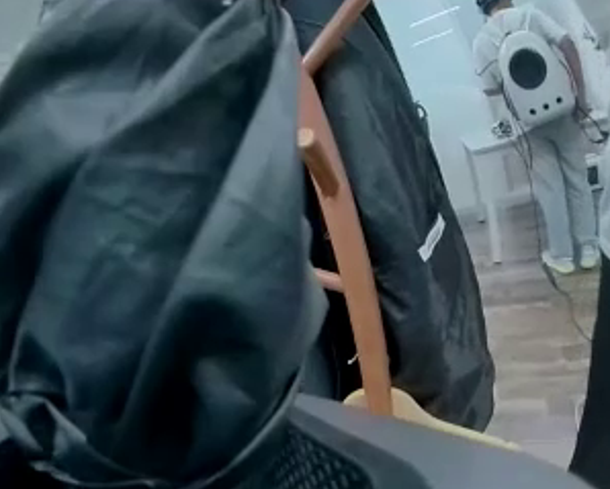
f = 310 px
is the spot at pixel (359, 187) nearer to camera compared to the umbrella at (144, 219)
No.
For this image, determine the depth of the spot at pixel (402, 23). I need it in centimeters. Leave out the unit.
293.8
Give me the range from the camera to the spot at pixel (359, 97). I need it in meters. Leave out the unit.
0.304
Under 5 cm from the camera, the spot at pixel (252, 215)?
No.
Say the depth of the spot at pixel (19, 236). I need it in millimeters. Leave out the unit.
44
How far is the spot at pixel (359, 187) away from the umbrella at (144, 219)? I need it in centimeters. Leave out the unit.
27.5
